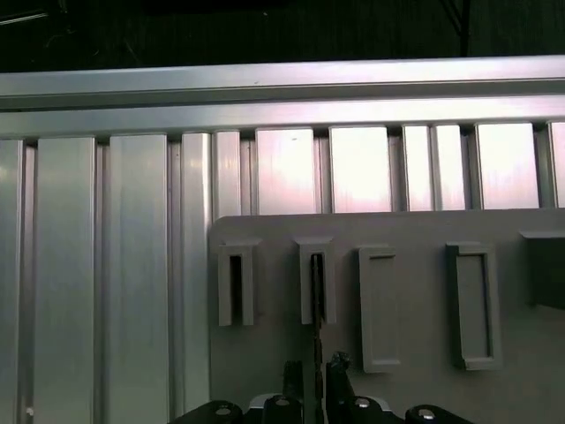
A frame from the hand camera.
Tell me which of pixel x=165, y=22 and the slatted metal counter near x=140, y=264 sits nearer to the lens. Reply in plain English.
Between pixel x=165, y=22 and the slatted metal counter near x=140, y=264, the one that comes first in depth is the slatted metal counter near x=140, y=264.
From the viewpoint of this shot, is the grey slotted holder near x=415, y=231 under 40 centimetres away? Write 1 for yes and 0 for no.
1
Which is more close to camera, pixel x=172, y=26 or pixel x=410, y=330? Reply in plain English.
When pixel x=172, y=26 and pixel x=410, y=330 are compared by distance to the camera, the closer is pixel x=410, y=330.
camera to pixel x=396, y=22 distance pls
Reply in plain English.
The depth of pixel x=396, y=22 is 101 centimetres.
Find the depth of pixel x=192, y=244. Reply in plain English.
From the lens, pixel x=192, y=244 is about 18 centimetres away.
